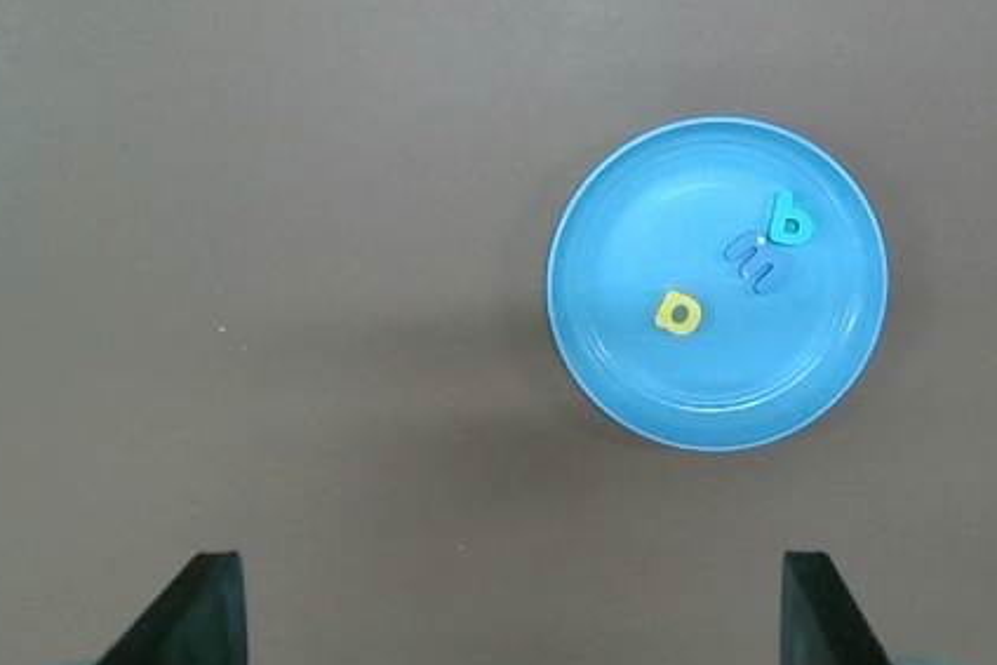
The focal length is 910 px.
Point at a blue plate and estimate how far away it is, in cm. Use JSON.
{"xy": [716, 271], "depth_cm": 54.3}
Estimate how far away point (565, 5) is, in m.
0.535
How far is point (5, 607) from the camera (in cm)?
57.7
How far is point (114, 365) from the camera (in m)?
0.560
